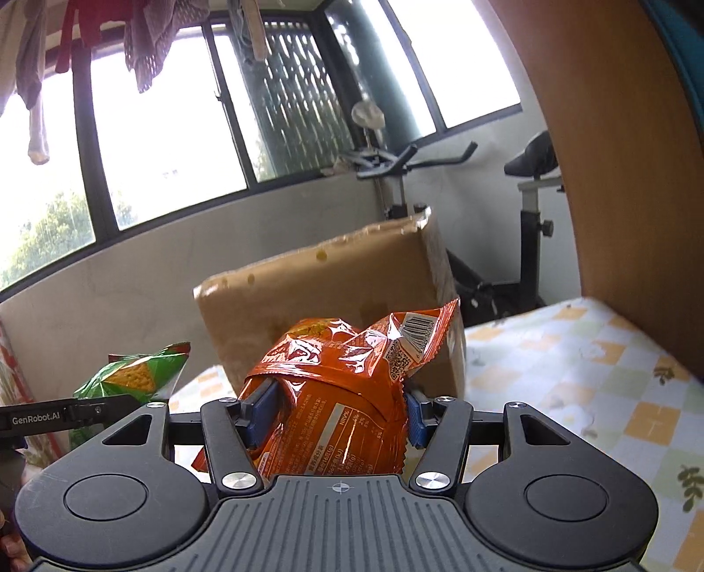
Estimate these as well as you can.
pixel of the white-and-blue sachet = White-and-blue sachet not visible
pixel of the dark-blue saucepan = No dark-blue saucepan in this image
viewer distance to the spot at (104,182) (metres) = 1.161
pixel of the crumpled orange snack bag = (339,374)
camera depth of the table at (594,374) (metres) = 0.302
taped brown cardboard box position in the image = (330,282)
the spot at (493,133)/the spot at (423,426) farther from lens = spot at (493,133)
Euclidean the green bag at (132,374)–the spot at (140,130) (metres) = 1.577
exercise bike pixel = (531,246)
